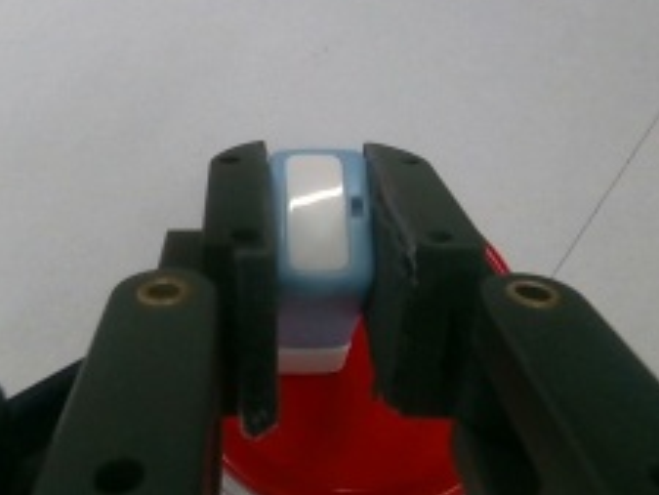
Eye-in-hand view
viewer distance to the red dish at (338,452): 12.3 centimeters
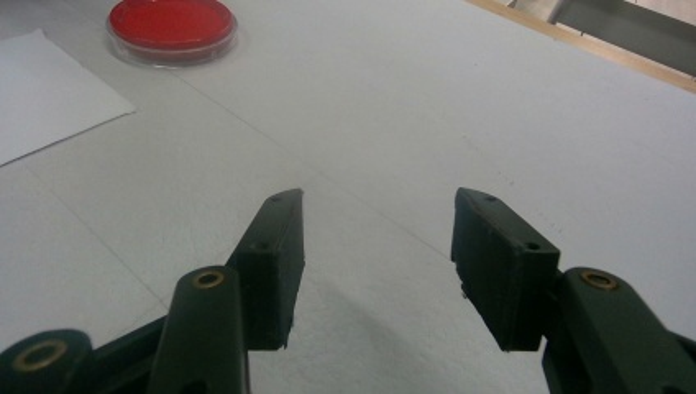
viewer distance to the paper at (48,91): 19.4 centimeters
